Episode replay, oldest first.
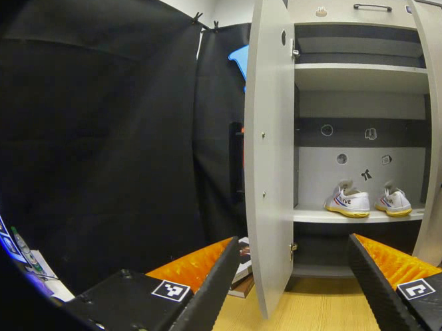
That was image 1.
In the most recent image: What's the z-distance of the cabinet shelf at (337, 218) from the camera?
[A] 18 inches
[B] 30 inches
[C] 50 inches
A

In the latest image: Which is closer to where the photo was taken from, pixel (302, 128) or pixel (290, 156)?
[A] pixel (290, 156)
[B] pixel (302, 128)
A

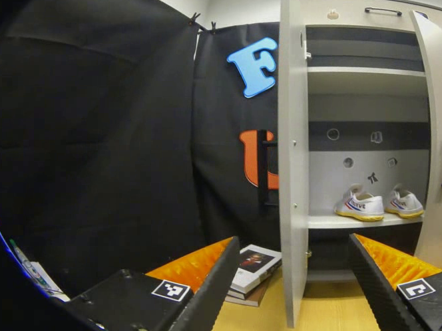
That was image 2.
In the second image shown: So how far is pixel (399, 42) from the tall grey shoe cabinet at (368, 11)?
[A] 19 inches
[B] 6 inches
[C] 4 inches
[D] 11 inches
B

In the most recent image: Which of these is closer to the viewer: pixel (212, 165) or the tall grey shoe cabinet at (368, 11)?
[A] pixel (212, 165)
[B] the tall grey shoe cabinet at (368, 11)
B

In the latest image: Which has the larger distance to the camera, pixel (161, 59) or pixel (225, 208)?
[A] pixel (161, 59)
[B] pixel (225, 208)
B

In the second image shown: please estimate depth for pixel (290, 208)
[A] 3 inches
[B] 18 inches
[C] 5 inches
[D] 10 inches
D

